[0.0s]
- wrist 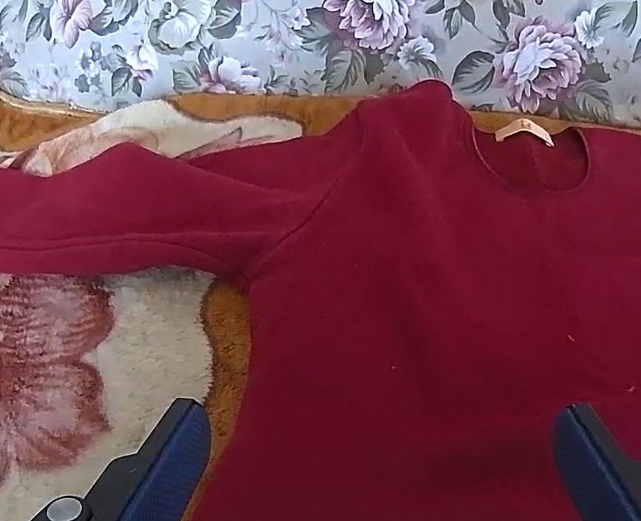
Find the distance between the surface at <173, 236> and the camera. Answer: around 27.7cm
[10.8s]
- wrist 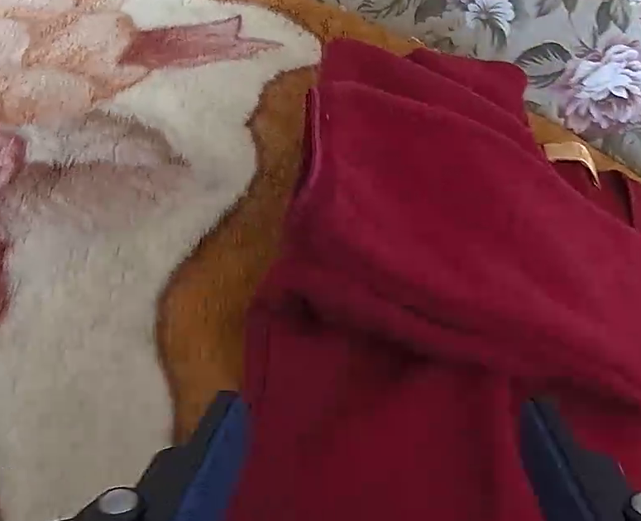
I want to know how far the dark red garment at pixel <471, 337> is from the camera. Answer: around 16.7cm
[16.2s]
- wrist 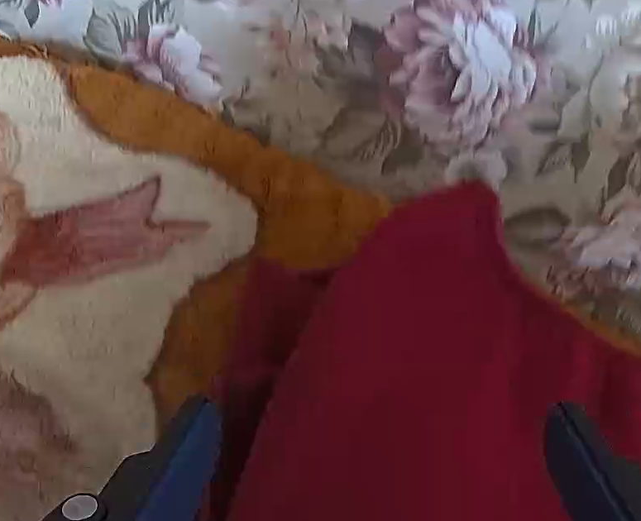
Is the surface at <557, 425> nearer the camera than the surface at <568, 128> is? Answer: yes
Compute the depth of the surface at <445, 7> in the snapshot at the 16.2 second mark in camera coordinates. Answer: around 21.3cm
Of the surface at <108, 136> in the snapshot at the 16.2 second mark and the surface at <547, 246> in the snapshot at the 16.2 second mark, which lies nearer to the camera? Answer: the surface at <108, 136> in the snapshot at the 16.2 second mark
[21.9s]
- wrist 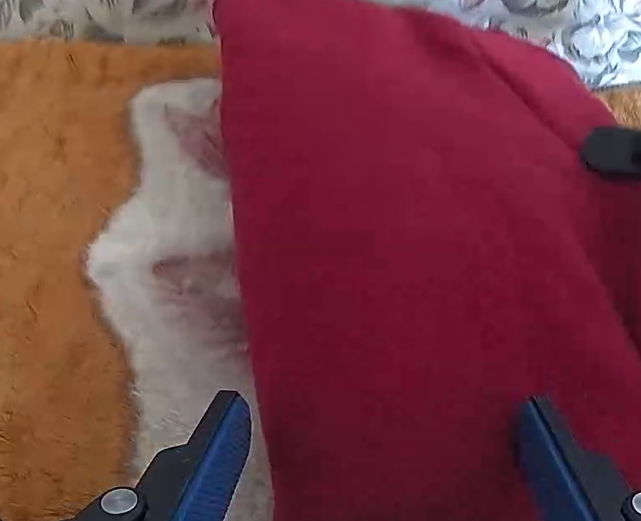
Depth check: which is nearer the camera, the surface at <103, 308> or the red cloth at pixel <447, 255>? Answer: the red cloth at pixel <447, 255>
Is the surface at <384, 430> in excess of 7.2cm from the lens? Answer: yes
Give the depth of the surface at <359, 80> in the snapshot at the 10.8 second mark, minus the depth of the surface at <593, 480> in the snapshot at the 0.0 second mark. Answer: 13.1cm
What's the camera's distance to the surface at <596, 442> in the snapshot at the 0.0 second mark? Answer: around 8.5cm
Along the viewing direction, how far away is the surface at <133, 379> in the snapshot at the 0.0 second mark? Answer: around 24.3cm
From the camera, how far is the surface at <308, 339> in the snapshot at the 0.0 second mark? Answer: around 23.9cm
